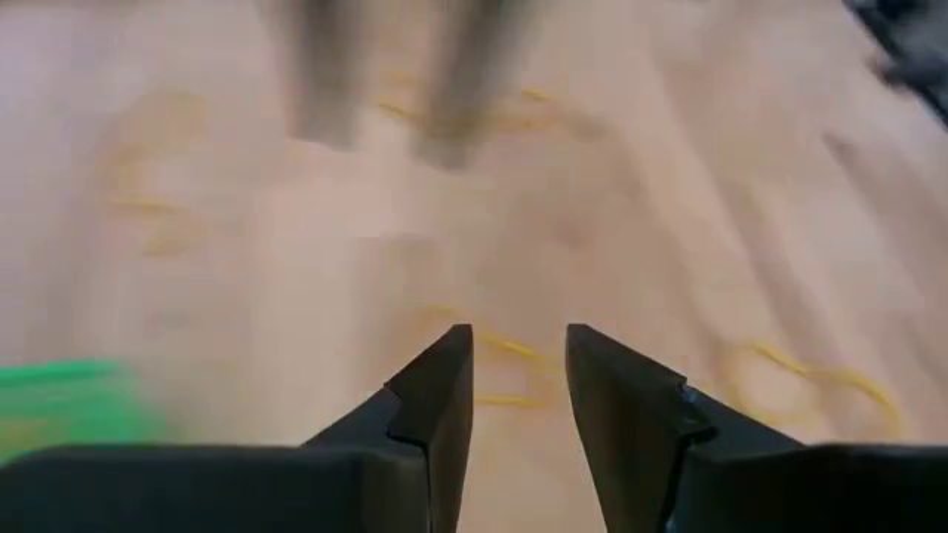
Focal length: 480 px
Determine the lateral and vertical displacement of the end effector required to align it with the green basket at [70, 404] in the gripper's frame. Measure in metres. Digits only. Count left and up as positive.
0.192, -0.073
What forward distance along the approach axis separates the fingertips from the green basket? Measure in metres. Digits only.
0.081
